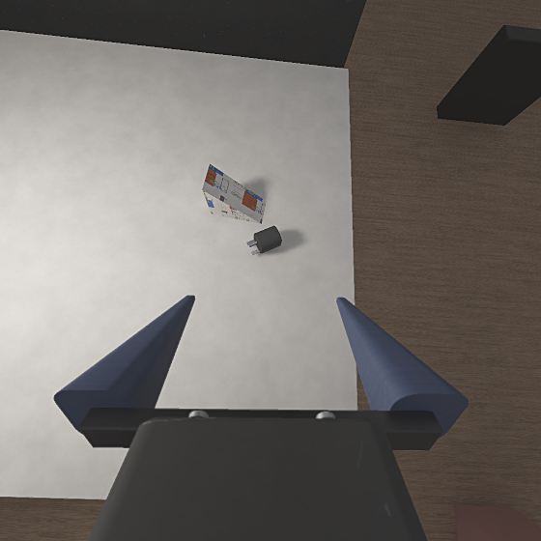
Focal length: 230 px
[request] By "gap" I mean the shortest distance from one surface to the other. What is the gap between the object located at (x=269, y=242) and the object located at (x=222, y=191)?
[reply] 2.8 cm
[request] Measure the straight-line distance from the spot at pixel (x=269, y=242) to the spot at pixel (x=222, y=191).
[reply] 12.5 cm
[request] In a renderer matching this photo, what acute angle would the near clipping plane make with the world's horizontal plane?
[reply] 14°
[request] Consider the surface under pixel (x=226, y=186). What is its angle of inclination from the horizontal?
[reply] 40°
